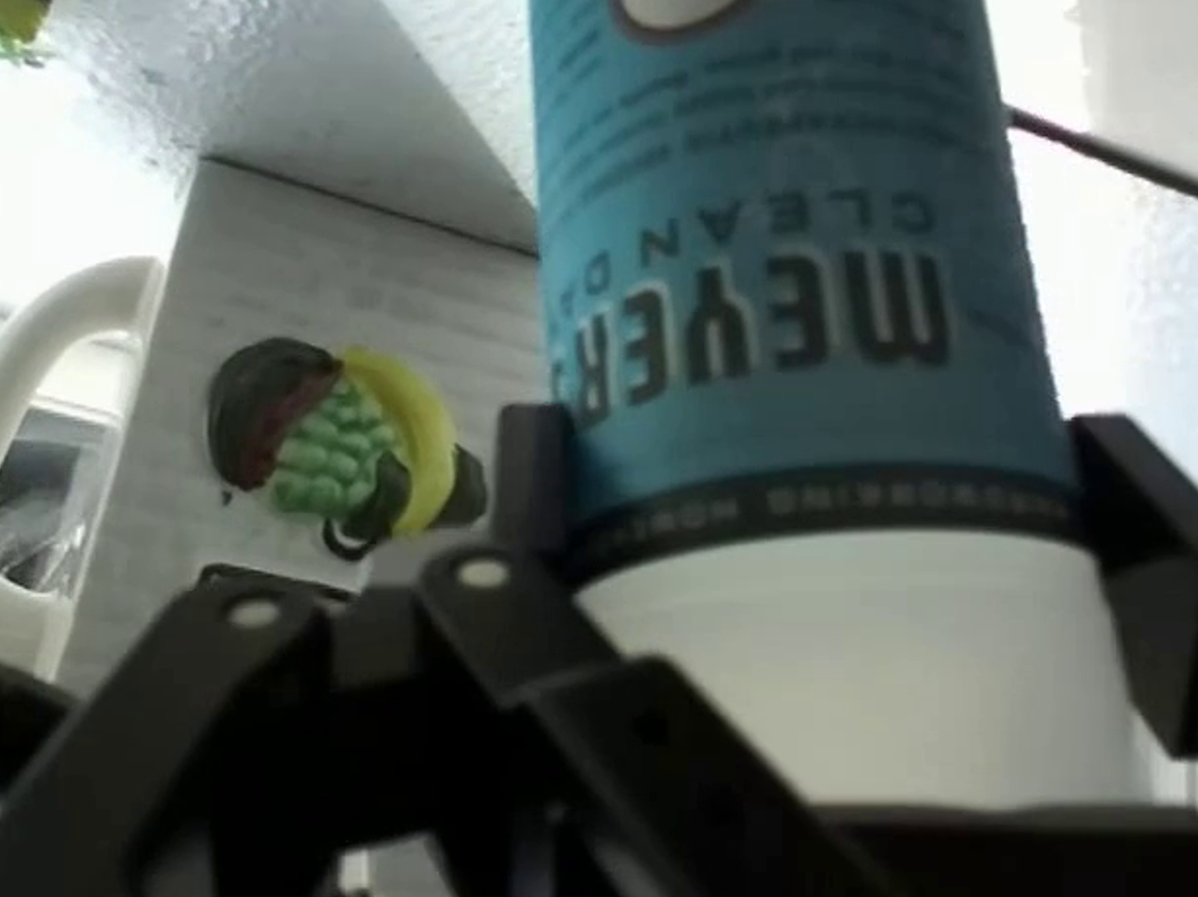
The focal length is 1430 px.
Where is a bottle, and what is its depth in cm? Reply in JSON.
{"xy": [832, 552], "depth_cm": 13.8}
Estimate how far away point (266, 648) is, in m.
0.110
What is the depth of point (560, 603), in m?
0.119
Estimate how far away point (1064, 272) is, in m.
0.372
